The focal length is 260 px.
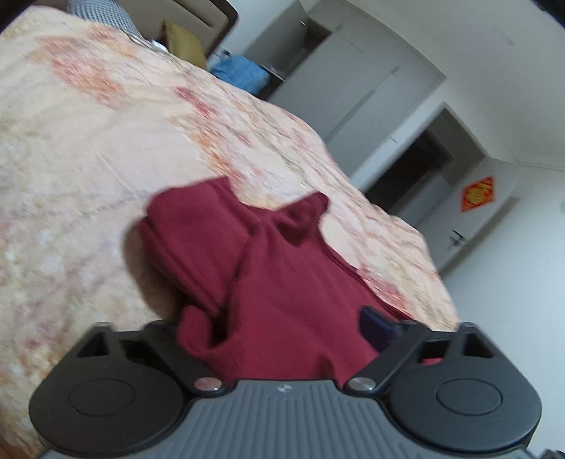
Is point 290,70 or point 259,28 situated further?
point 290,70

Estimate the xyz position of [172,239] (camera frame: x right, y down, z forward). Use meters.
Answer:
(-0.062, -0.003, 0.133)

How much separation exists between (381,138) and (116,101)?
2.89 m

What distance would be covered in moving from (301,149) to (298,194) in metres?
0.74

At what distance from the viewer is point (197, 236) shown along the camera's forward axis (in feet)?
0.49

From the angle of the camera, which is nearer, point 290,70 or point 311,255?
point 311,255

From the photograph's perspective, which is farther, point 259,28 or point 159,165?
point 259,28

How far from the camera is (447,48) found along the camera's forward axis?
1.94 meters

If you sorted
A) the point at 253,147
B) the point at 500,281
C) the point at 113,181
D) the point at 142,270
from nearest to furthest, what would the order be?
the point at 142,270 < the point at 113,181 < the point at 253,147 < the point at 500,281

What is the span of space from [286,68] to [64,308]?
3.89 metres

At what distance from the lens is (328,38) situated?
2.35 meters

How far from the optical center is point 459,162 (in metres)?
3.42

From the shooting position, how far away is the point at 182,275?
125 millimetres

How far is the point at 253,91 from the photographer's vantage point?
233.1cm

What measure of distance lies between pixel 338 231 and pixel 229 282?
1.202 feet

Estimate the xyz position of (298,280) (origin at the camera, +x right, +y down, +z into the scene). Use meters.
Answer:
(0.008, 0.025, 0.191)

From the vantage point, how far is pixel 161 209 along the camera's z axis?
0.14 metres

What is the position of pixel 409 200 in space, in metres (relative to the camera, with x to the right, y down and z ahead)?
(2.060, -0.754, 4.031)

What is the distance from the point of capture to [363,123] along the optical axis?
102.56 inches

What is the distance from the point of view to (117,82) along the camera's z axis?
0.878ft

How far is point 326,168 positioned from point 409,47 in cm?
250.2

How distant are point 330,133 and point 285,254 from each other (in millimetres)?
2846

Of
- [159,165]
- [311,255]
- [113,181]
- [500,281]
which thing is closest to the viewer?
[113,181]
